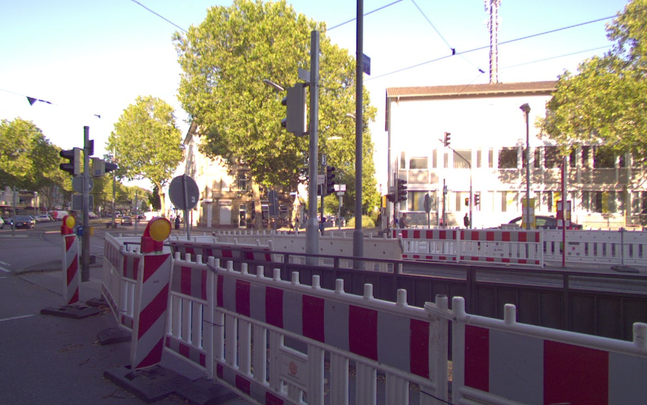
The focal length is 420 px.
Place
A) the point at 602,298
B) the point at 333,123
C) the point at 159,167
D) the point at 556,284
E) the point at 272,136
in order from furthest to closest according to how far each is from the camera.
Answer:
the point at 159,167 → the point at 333,123 → the point at 272,136 → the point at 556,284 → the point at 602,298

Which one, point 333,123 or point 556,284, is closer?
point 556,284

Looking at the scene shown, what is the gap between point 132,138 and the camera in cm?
5704

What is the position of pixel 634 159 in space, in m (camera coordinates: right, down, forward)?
(20.91, -2.79, 29.73)

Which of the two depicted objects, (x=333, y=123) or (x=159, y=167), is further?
(x=159, y=167)

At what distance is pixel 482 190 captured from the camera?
1486 inches

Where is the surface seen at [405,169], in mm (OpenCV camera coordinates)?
(8425, -3351, 44523)

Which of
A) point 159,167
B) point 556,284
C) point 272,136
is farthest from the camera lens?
point 159,167

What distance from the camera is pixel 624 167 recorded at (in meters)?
36.4

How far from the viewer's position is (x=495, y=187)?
1479 inches

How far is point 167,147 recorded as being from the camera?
5699 cm

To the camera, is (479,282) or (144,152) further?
(144,152)

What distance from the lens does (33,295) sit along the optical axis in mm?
7661

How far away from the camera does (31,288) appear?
26.9ft

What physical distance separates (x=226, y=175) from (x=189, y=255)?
5069 centimetres

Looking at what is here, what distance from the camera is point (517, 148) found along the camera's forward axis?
37442 millimetres

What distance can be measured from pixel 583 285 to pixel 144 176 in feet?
188

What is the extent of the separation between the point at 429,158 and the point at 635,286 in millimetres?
29384

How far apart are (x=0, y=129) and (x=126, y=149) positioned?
23.1 metres

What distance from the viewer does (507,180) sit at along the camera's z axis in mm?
37526

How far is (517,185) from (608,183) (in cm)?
699

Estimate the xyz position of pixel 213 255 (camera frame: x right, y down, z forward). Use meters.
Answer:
(-1.53, 0.71, 5.74)

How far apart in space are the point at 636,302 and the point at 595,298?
604mm
